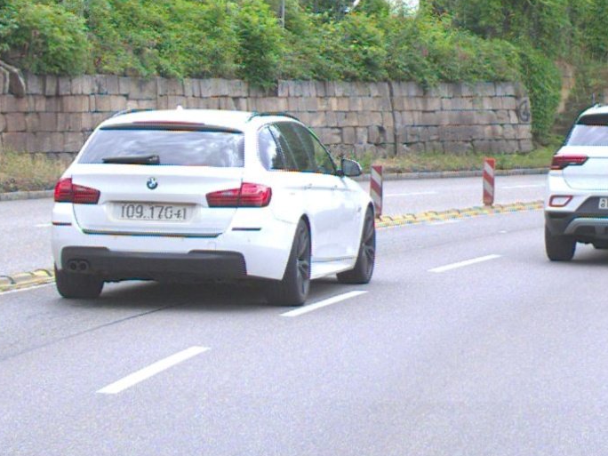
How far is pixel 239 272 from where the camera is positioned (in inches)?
852

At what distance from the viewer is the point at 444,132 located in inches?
2283

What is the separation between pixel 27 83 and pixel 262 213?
22.3m

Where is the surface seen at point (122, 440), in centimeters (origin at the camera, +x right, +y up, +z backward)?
(-83, -97, -1398)

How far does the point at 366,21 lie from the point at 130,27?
10.0 metres

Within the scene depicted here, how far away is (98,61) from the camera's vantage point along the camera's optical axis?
45074mm

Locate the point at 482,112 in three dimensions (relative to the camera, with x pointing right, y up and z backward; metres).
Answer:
(3.48, 2.25, -59.50)

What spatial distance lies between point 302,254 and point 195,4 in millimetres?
28350

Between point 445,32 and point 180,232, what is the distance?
37.8m

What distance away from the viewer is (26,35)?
4403 centimetres

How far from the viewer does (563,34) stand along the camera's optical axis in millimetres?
64765

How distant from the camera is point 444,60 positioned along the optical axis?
5783cm

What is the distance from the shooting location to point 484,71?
2343 inches

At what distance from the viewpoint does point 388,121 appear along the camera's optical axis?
183ft

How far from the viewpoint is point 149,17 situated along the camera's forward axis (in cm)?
4867

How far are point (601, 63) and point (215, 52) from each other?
60.2 ft

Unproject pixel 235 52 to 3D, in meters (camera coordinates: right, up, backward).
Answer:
(-1.14, 2.86, -50.02)
